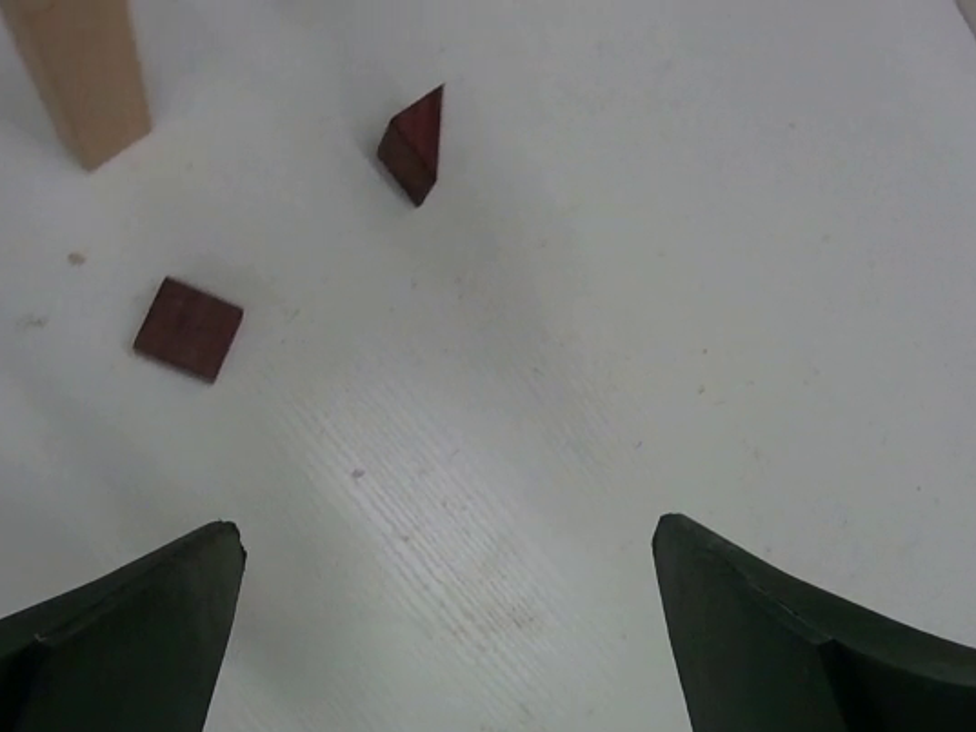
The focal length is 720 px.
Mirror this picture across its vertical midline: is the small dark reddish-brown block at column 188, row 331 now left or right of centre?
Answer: Right.
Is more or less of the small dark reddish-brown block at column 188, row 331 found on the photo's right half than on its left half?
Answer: Less.
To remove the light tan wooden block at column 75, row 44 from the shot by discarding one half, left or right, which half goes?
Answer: Left.
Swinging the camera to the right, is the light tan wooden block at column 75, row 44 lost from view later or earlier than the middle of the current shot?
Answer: Earlier.
